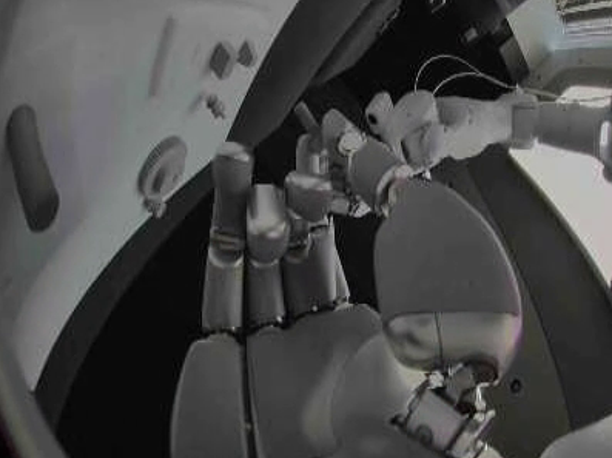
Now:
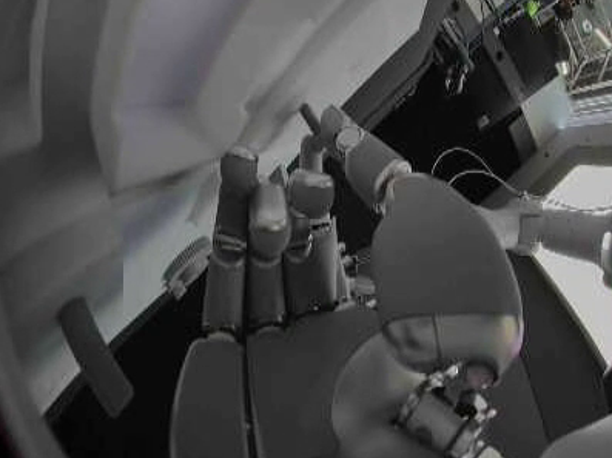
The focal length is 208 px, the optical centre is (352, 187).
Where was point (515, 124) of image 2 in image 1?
[505, 46]
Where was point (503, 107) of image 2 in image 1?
[490, 19]
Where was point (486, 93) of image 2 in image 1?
[471, 3]
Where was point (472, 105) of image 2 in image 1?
[458, 21]
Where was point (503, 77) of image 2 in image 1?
out of view
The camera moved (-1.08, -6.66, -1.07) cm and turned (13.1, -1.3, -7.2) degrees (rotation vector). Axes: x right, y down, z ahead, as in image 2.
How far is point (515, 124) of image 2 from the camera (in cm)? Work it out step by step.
Same point in image 1: (505, 46)
Lens distortion: too large to triangulate
Estimated depth ≈ 270.8 cm
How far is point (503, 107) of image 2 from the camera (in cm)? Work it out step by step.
Same point in image 1: (490, 19)
Lens distortion: too large to triangulate
Estimated depth ≈ 90.8 cm
